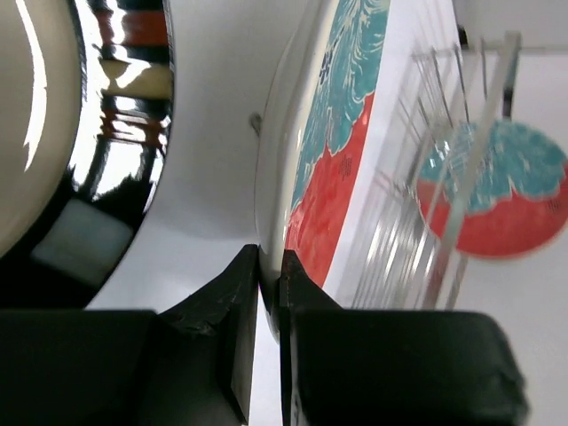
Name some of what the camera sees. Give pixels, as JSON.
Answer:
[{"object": "red plate", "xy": [333, 177]}]

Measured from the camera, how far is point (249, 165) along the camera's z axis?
0.233 metres

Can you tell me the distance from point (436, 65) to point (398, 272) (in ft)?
1.137

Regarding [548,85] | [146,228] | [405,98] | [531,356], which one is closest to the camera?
[146,228]

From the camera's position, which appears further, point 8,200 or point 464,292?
point 464,292

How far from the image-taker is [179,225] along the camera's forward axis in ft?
0.645

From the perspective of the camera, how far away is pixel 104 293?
0.168 meters

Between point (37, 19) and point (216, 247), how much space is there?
0.476 ft

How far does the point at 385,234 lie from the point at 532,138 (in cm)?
25.9

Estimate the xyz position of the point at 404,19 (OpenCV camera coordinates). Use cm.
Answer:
(13.5, -22.1, 38.8)

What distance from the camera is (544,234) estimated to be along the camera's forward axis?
0.492 meters

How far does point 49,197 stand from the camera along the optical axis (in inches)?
4.94

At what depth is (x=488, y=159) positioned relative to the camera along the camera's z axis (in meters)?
0.535

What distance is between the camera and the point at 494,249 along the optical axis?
50.8 centimetres

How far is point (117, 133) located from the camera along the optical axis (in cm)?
13.5

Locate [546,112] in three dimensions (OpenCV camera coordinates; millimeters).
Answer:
(477, -189, 627)

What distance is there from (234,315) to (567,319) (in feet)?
2.296

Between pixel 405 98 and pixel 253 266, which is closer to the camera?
pixel 253 266
